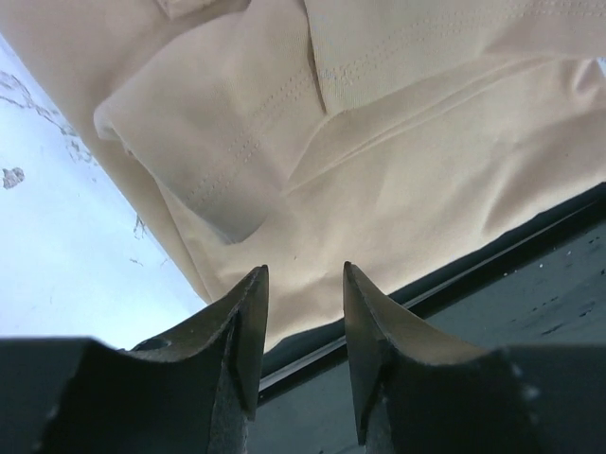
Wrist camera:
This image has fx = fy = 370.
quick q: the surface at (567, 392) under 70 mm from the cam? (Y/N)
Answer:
Y
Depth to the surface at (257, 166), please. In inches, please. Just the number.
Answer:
5.4
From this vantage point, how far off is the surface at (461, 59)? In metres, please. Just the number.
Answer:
0.155
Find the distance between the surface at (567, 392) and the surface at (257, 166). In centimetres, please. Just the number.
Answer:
11.9
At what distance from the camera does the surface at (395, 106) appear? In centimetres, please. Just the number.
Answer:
16.8
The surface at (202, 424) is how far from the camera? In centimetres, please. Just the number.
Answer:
6.3
